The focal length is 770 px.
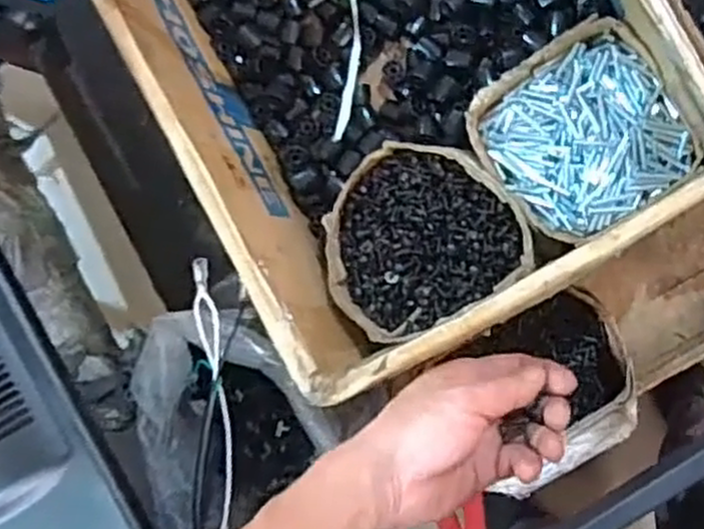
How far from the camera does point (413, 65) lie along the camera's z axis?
67.4 centimetres

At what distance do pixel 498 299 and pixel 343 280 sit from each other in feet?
0.54

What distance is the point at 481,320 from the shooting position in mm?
517

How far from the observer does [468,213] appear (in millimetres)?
622

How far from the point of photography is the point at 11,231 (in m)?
0.62

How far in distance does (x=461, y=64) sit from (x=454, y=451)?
13.09 inches

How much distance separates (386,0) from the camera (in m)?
0.69

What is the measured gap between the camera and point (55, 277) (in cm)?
63.1

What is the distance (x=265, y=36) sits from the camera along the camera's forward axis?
71.3cm

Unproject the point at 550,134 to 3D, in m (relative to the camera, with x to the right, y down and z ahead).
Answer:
(0.164, -0.107, 0.606)

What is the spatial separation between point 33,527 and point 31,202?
23.8 cm

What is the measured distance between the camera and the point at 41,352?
53.5cm

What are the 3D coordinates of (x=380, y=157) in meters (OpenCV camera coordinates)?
(0.027, -0.090, 0.641)

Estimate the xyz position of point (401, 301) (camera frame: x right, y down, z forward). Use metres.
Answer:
(0.045, 0.027, 0.642)

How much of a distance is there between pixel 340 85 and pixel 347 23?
0.06 m

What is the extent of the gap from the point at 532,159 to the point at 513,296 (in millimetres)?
149

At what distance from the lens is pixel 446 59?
0.66 metres
